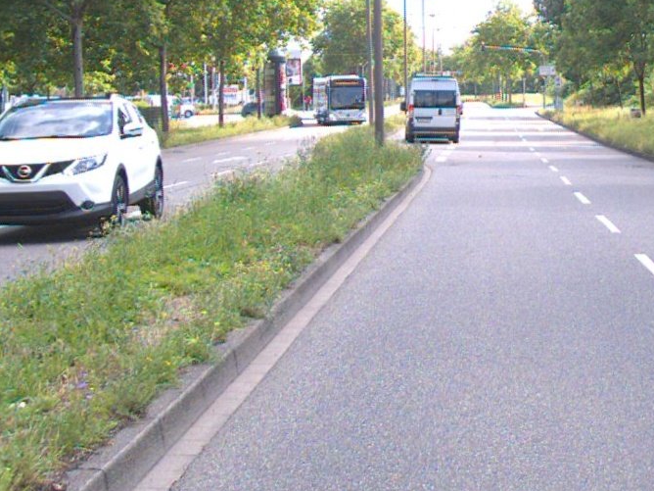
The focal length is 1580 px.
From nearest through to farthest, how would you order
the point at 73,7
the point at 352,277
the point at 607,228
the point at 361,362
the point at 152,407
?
the point at 152,407
the point at 361,362
the point at 352,277
the point at 607,228
the point at 73,7

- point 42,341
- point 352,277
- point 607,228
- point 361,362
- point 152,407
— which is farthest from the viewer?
point 607,228

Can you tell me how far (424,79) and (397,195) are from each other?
38.9 meters

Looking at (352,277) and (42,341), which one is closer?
(42,341)

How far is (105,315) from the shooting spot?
31.8 feet

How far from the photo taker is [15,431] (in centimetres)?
631

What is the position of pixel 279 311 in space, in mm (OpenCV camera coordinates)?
(-309, 414, 10782)

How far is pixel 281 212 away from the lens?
1711cm

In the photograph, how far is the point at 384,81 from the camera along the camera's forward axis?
1567 inches

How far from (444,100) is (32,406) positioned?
56375 mm

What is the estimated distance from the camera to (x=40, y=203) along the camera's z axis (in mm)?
19728

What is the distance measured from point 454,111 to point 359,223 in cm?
4522

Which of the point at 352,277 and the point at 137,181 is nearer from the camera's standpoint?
the point at 352,277

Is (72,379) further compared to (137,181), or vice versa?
(137,181)

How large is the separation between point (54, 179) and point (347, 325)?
932cm

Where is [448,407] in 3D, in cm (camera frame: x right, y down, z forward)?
(63, 79, 827)

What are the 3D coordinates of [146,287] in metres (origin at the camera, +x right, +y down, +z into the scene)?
(-1.11, 0.24, 10.12)

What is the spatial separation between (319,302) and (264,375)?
340 centimetres

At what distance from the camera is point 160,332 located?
9086 millimetres

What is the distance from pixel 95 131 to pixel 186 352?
12.7m

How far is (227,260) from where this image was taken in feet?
42.1

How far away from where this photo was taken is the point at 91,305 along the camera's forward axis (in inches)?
401

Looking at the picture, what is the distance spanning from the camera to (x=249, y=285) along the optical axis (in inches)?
421
